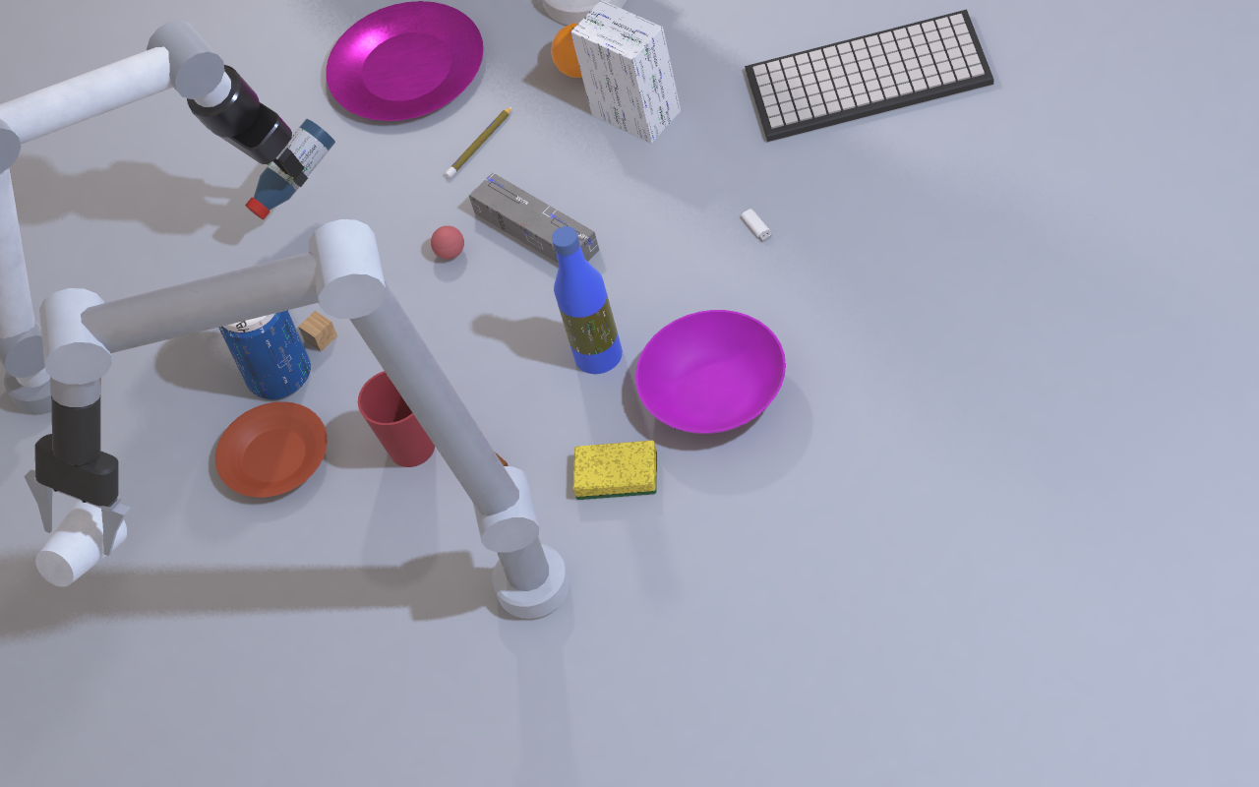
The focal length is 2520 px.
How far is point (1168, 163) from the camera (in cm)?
313.0
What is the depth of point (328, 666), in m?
2.90
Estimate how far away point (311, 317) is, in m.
3.17
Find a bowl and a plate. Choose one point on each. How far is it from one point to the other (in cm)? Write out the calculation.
Bowl: at (710, 371), depth ≈ 305.3 cm
Plate: at (270, 449), depth ≈ 309.2 cm
Gap across the image ≈ 54.6 cm
Depth gap = 309.2 − 305.3 = 3.9 cm
Straight-line distance = √(gap across the image² + depth gap²) = √(54.6² + 3.9²) = 54.7 cm
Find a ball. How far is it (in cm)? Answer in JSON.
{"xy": [447, 242], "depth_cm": 319.5}
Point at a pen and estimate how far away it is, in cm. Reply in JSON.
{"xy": [477, 143], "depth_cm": 332.4}
